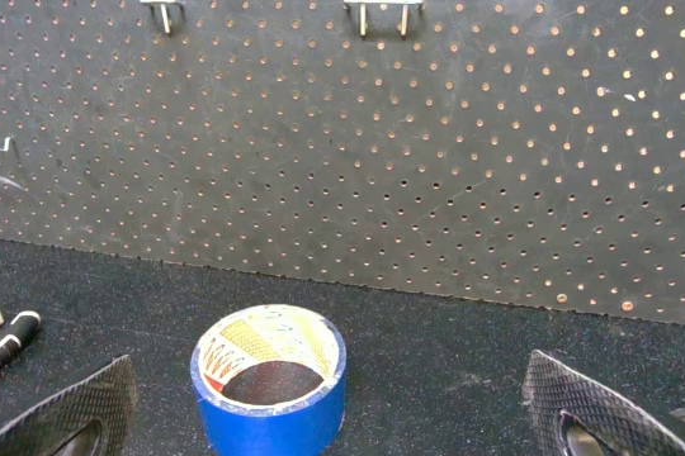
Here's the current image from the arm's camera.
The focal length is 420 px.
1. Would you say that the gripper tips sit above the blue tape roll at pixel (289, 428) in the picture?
Yes.
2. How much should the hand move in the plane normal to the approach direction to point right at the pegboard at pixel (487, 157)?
115 millimeters right / 26 millimeters down.
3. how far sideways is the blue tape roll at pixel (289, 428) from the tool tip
24 millimeters left.
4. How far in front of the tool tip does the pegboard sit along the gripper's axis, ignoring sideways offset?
Roughly 235 millimeters.
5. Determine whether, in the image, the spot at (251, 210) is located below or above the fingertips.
Above.
